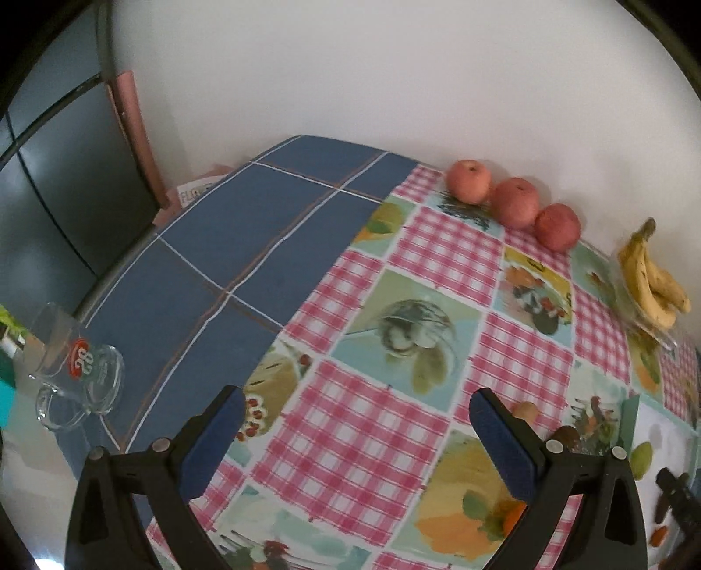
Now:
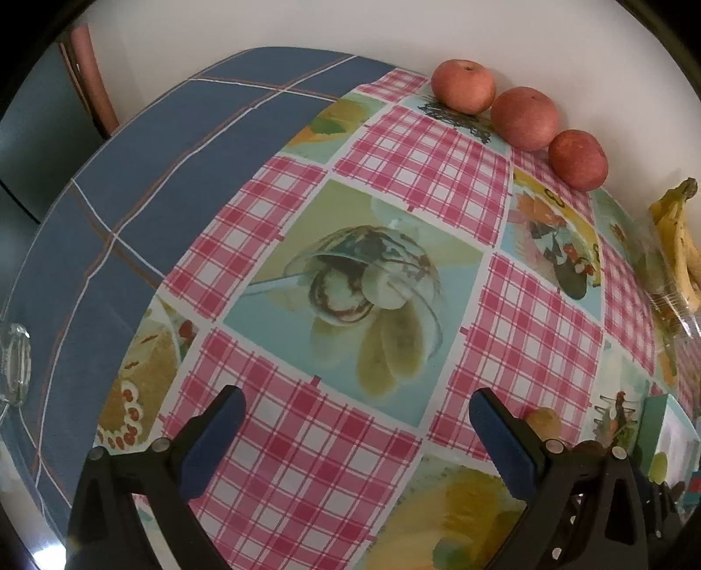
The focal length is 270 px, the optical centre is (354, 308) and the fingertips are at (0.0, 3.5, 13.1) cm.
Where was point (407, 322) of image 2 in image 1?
[437, 354]
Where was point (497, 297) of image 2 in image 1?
[491, 338]
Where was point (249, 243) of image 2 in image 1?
[341, 309]
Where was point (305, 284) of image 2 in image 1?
[378, 334]
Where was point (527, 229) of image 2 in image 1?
[512, 292]
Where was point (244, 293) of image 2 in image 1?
[342, 339]
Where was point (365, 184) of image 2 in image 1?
[408, 272]
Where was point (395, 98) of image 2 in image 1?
[421, 198]
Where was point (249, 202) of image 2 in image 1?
[336, 282]
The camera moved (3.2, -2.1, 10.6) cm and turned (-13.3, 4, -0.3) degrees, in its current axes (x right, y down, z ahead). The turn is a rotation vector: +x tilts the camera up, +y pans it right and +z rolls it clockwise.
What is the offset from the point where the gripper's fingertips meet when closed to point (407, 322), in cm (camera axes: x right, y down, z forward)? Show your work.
Match in image 1: (437, 354)
Lens distortion: too large to triangulate
Depth by eye ≈ 14.1 cm
Right of the camera = (x - centre x) · depth / focal length = (407 - 354) · 14.1 / 270 = 2.8 cm
Down from the camera = (y - centre y) · depth / focal length = (322 - 308) · 14.1 / 270 = 0.7 cm
Offset = (right, down, depth) - fingertips = (2.8, 0.7, 14.1) - (0.0, 3.5, 13.1) = (2.8, -2.8, 1.0) cm
Is that point where the fingertips would close? no
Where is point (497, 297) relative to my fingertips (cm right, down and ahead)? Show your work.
Match in image 1: (491, 338)
Lens distortion: too large to triangulate
Depth by eye ≈ 15.0 cm
Right of the camera ≈ 8.8 cm
Down from the camera ≈ -0.7 cm
Offset = (right, down, depth) - fingertips = (8.8, -0.7, 15.0) - (0.0, 3.5, 13.1) = (8.8, -4.2, 1.9) cm
Is that point where the fingertips would close? no
